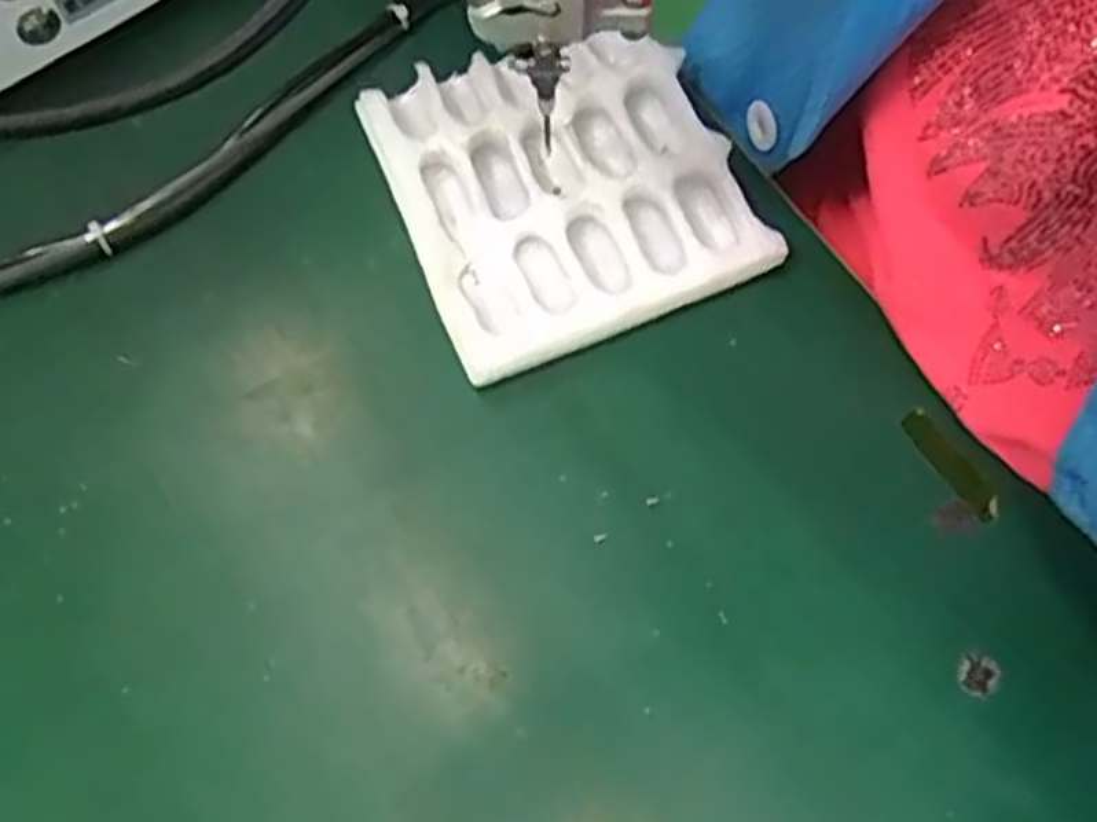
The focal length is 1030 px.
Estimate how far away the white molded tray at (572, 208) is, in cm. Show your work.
Edge pixels: (421, 266), (728, 139)
True size: about 13.2 cm
Size in pixels = sqrt((728 - 421)^2 + (266 - 139)^2) = 332 px
Distance from the camera = focal length * true size / size in pixels = 1030 * 13.2 / 332 = 41.0 cm
